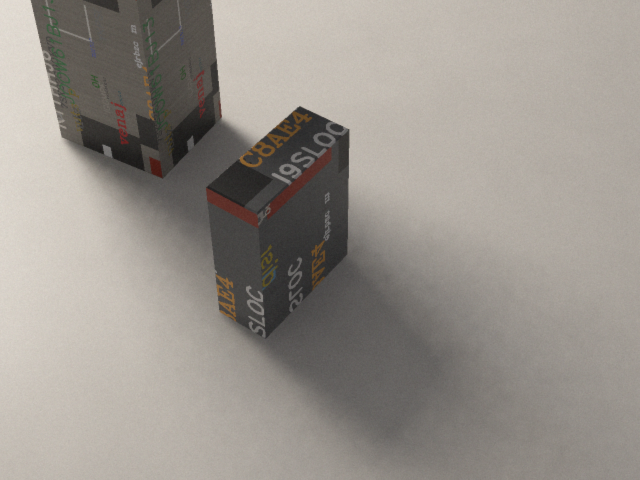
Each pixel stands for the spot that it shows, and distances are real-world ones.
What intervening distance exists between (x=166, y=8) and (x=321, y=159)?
0.126 m

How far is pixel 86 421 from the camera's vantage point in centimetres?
53.6

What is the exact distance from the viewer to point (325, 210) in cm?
56.0

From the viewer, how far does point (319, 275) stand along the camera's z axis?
58.8 centimetres

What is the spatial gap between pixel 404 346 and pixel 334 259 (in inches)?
2.46

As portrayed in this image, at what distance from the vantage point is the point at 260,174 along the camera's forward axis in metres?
0.521

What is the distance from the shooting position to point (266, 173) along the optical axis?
521 millimetres

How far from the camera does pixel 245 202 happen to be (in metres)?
0.508

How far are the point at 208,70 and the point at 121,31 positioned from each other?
78mm

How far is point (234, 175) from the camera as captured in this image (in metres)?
0.520

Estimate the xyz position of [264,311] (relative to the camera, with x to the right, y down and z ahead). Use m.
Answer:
(-0.027, 0.035, 0.553)

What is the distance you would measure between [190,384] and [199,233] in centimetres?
10.1

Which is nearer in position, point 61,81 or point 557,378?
point 557,378

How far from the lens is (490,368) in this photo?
0.555 m

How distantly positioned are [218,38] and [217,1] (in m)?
0.041

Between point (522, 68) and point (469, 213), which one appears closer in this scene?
point (469, 213)

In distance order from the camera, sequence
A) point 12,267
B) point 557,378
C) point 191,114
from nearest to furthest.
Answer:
point 557,378 < point 12,267 < point 191,114

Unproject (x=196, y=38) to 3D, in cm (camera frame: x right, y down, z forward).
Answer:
(-6.7, -11.0, 62.4)

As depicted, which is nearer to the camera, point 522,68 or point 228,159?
point 228,159

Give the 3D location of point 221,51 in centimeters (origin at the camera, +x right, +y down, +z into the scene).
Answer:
(-6.3, -12.0, 72.9)

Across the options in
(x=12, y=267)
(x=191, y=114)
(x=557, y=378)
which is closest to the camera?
(x=557, y=378)

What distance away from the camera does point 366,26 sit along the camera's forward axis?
747 mm

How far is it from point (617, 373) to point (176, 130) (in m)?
0.272
